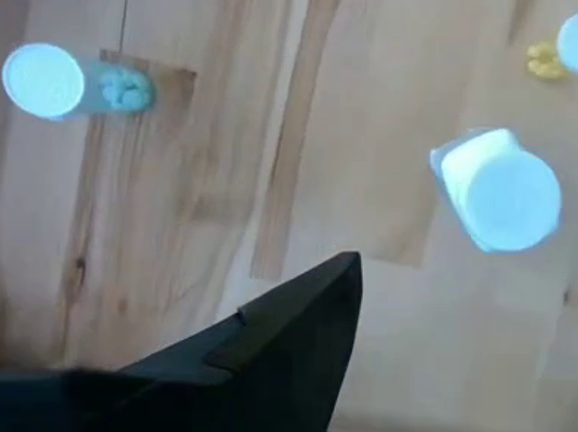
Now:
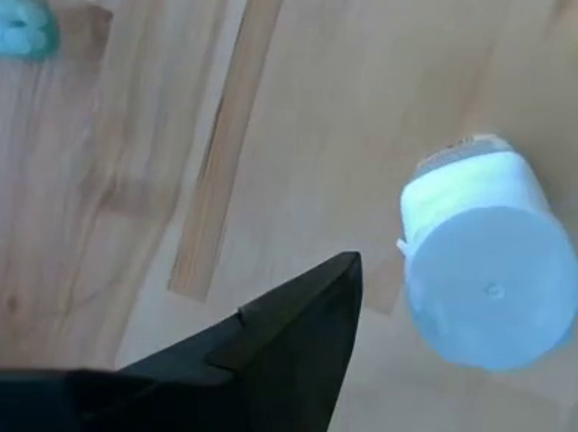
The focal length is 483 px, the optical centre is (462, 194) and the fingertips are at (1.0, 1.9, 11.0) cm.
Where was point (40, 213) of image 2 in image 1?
[143, 229]
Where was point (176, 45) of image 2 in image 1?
[245, 91]
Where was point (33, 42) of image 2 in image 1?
[142, 99]
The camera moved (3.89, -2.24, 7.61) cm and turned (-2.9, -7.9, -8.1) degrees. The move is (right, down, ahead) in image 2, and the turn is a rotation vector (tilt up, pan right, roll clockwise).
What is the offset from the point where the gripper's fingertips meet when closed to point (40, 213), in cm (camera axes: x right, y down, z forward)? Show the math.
In image 1: (143, 229)
Lens distortion: small
Corrected for the turn = (143, 229) rotated by (2.9, 7.9, 8.1) degrees = (231, 165)
Disparity in x = 231 - 40 = 191 px
Pixels from centre = 231 - 462 = -231 px
Depth = (focal length * move right - pixels from centre * move ahead) / disparity = (483 * 3.89 - (-231) * 7.61) / 191 = (1878.87 - (-1757.91)) / 191 = 3636.78 / 191 = 19.0 cm
Right of the camera: about -16.8 cm
Down from the camera: about 0.7 cm
From the fingertips = (right, down, depth) - fingertips = (-16.8, 0.7, 19.0) - (1.0, 1.9, 11.0) = (-17.8, -1.2, 8.0) cm
If I closed now, would that point be between the fingertips? no
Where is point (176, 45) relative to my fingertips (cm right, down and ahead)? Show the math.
In image 1: (245, 91)
Lens distortion: small
Corrected for the turn = (245, 91) rotated by (2.9, 7.9, 8.1) degrees = (336, 47)
Disparity in x = 336 - 176 = 160 px
Pixels from centre = 336 - 462 = -126 px
Depth = (focal length * move right - pixels from centre * move ahead) / disparity = (483 * 3.89 - (-126) * 7.61) / 160 = (1878.87 - (-958.86)) / 160 = 2837.73 / 160 = 17.7 cm
Right of the camera: about -10.6 cm
Down from the camera: about -5.6 cm
From the fingertips = (right, down, depth) - fingertips = (-10.6, -5.6, 17.7) - (1.0, 1.9, 11.0) = (-11.6, -7.5, 6.7) cm
If I closed now, would that point be between the fingertips? no
